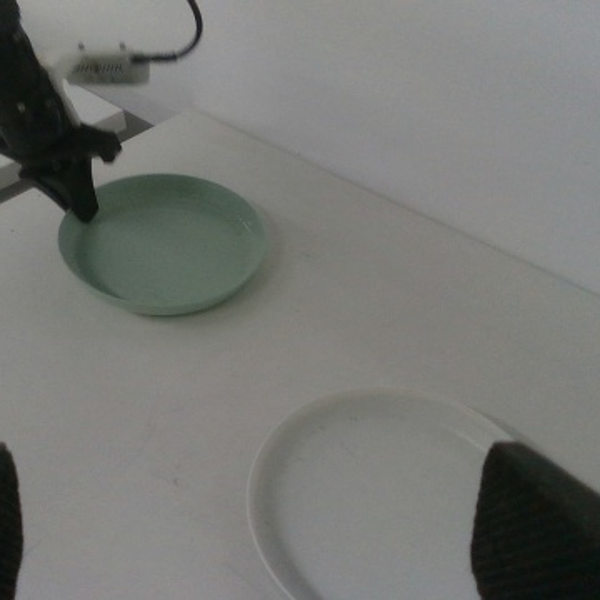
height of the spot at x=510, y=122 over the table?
Its height is 4.6 inches.
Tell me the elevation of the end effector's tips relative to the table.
The drop is 12.7 inches.
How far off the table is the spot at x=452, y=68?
It's 5.7 inches up.
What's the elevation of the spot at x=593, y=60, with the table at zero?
It's 7.2 inches up.
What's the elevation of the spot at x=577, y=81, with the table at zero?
Its height is 6.5 inches.
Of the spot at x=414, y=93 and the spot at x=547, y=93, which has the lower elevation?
The spot at x=414, y=93 is lower.
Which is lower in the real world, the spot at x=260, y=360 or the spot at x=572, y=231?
The spot at x=260, y=360 is lower.
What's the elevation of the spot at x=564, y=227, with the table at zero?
Its height is 1.9 inches.
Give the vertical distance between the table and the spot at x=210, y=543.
Its height is 0.0 inches.
